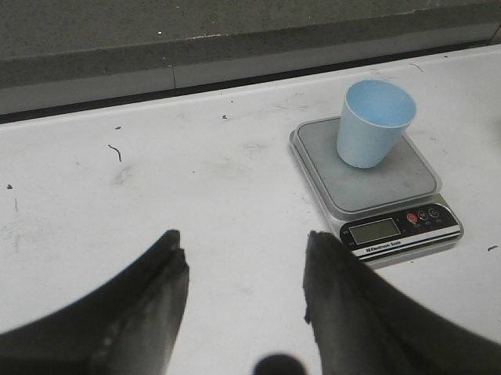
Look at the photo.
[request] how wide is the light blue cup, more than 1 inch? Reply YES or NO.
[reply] YES
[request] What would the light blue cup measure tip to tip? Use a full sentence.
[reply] Based on the photo, the length of the light blue cup is estimated at 4 inches.
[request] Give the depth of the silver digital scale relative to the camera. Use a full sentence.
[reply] Measured from the camera, the silver digital scale is 17 inches away.
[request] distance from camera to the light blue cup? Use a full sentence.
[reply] Relative to the camera, the light blue cup sits at a depth of 18 inches.
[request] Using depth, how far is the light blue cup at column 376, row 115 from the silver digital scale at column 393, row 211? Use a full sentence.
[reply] distance from the light blue cup at column 376, row 115 to the silver digital scale at column 393, row 211 is roughly 4 inches
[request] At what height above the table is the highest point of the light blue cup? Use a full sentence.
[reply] Measured up from the table, the highest point of the light blue cup is at 5 inches.
